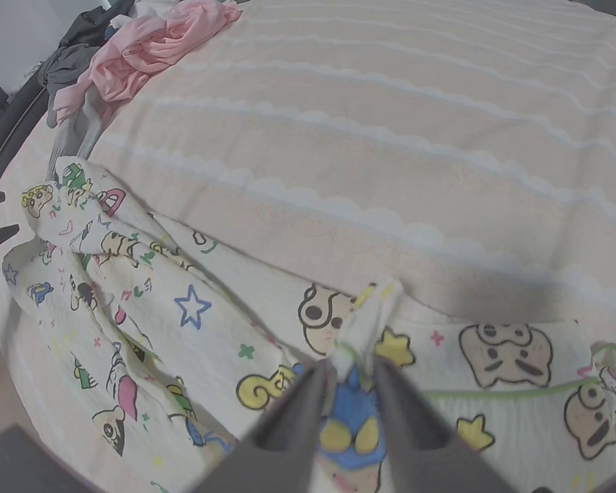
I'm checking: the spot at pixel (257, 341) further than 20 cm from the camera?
no

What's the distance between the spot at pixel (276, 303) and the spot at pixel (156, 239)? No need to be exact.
11 cm

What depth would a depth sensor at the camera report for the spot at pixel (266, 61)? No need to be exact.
25 cm

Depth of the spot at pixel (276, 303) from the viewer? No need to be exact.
14 cm

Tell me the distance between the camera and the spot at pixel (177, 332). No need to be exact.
13 cm

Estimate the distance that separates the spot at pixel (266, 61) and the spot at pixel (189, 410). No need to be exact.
35 cm

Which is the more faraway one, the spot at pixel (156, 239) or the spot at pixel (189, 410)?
the spot at pixel (156, 239)

